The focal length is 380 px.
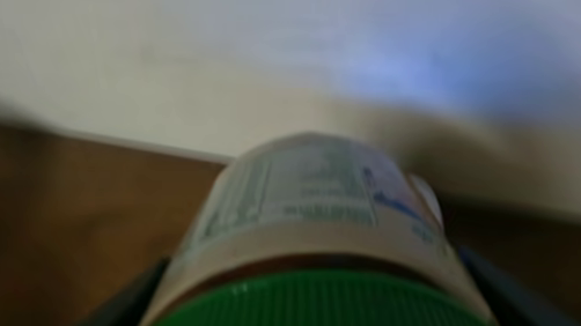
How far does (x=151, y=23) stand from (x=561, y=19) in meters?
0.23

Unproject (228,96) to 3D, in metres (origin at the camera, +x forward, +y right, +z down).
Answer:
(0.290, -0.047, -0.051)

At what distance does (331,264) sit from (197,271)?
25mm

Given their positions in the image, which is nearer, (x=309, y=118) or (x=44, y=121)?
(x=309, y=118)

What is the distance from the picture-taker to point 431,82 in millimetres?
214

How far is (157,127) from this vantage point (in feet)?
1.23

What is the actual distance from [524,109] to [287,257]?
0.20 meters

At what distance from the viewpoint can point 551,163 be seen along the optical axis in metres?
0.24

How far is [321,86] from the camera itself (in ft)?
0.81

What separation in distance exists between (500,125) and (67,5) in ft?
0.98

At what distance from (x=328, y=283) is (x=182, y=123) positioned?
31.5 cm

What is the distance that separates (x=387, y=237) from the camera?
0.226 feet

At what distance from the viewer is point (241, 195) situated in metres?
0.09

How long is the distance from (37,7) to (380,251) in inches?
12.28

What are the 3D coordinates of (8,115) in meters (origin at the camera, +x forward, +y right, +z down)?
(0.470, -0.345, -0.059)

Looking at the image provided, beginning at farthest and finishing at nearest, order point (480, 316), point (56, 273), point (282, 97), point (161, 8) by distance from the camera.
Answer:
point (56, 273)
point (282, 97)
point (161, 8)
point (480, 316)

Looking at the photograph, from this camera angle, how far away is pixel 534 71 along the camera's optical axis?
18.5cm

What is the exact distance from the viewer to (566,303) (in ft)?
0.87

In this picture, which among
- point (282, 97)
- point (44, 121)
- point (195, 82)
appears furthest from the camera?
point (44, 121)

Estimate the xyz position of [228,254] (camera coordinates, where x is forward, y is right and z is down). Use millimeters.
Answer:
(68, -11, 16)

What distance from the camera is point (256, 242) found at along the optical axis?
0.07 m

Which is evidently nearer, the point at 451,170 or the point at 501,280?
the point at 501,280
